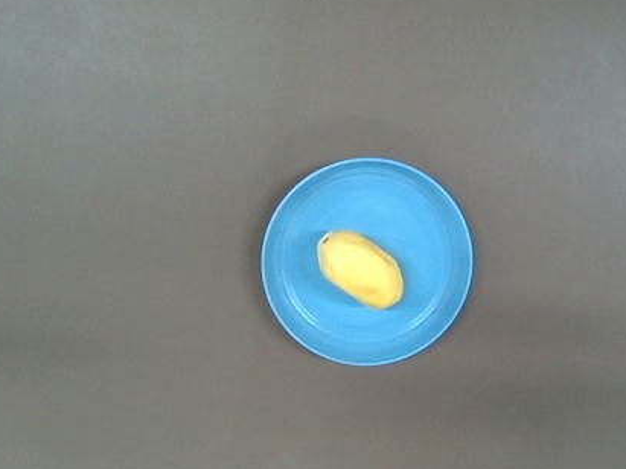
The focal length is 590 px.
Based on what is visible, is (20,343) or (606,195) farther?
(20,343)

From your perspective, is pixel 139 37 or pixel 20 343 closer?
pixel 139 37

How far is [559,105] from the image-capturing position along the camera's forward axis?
549 mm

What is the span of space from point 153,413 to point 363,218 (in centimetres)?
29.1

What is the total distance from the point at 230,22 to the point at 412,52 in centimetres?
16.5

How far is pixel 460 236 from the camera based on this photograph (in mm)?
550

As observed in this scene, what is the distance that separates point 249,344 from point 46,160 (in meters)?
0.25

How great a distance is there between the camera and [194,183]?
0.57 m

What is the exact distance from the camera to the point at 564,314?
1.881 ft

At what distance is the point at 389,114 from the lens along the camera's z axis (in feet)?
1.82

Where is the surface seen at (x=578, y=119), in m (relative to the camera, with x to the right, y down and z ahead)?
(0.253, -0.110, 0.550)

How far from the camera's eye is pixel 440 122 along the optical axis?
1.822ft

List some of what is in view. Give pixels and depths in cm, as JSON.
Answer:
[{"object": "plate", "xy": [421, 221], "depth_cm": 55.7}, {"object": "potato", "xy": [361, 267], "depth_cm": 51.3}]

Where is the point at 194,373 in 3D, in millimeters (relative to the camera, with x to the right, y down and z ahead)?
(-118, 140, 596)

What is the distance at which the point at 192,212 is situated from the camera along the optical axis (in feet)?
1.89

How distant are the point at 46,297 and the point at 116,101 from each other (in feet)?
0.66

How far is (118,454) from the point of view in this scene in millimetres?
610
